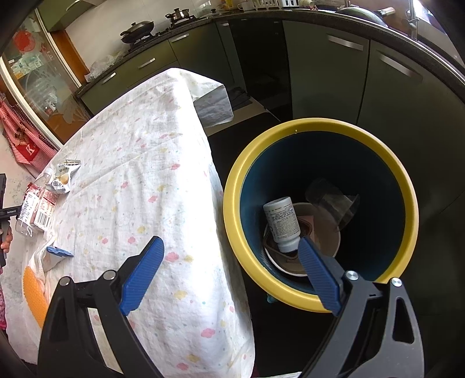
(1) Out of the yellow-rimmed bin seen at (x=290, y=291) and the white pill bottle seen at (x=280, y=224), which one is the farther away?
Solution: The white pill bottle
(2) Find the true width of the white pill bottle seen at (x=280, y=224). Use m.
Solution: 0.044m
(3) how far between the white pill bottle seen at (x=280, y=224) and the yellow-rimmed bin seen at (x=290, y=291)
Use m.
Solution: 0.137m
